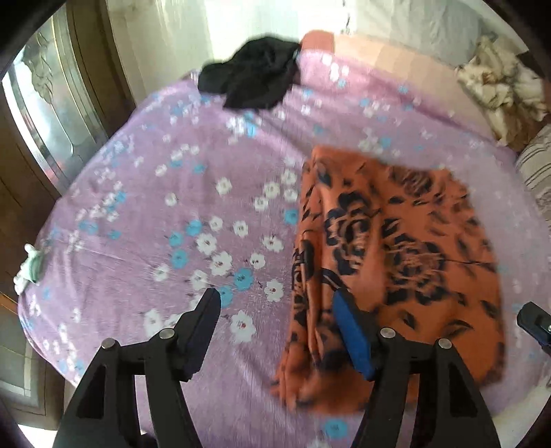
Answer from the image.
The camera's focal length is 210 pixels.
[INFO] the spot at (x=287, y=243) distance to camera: 23.7 cm
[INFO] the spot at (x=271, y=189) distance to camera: 28.3 cm
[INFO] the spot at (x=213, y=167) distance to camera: 32.3 cm
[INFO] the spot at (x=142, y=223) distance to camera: 27.3 cm
